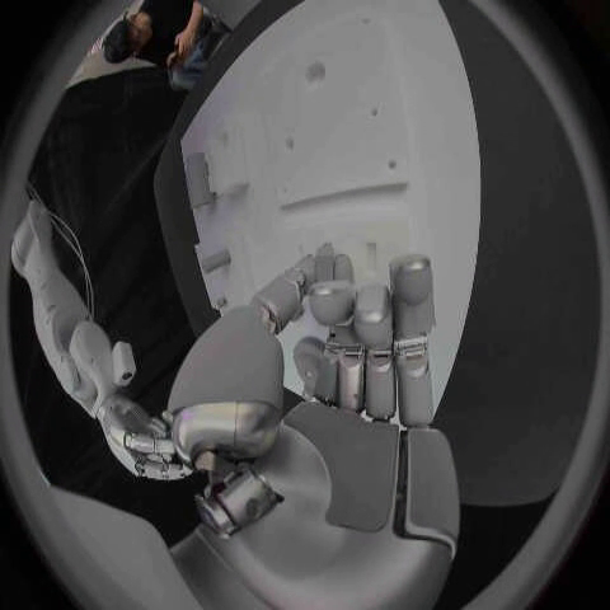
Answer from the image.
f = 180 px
Checking: how far is pixel x=299, y=160 from my camera right now? Reply in plain English.
Answer:
That's 0.123 meters.
Roughly how far is pixel x=295, y=186 from pixel x=299, y=160 in the actual scene? Reply in plain English.
Answer:
Around 0.018 meters.
Ranking pixel x=439, y=221 and pixel x=168, y=381 by distance from the camera, which comes out farther? Reply in plain English.
Answer:
Pixel x=168, y=381 is farther.
So which is further, pixel x=191, y=315 or pixel x=237, y=160? Reply in plain English.
Answer:
Pixel x=191, y=315, I'd say.
